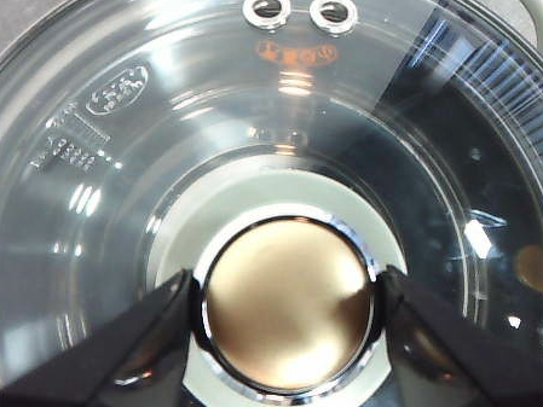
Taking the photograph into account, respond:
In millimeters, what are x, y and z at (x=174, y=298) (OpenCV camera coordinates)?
(-23, 23, 132)

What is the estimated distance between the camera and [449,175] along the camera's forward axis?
0.224 m

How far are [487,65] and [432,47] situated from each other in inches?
0.84

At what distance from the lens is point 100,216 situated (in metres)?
0.224

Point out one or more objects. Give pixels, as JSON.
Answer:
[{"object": "lid", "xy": [133, 163]}]

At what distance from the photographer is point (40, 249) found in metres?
0.214

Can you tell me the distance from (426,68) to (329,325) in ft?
0.386

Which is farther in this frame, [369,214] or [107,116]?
[107,116]

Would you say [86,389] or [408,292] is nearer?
[86,389]

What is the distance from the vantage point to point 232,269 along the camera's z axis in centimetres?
13.8

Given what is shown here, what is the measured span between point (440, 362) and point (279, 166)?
131 mm

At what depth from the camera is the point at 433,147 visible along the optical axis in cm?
22.4

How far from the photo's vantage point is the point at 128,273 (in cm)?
23.4

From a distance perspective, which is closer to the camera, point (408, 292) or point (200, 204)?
point (408, 292)

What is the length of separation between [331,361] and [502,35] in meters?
0.136

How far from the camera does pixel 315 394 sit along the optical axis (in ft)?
0.452

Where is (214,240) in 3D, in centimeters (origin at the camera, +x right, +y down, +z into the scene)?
(-1.4, 0.9, 13.9)

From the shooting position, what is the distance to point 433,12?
0.200m
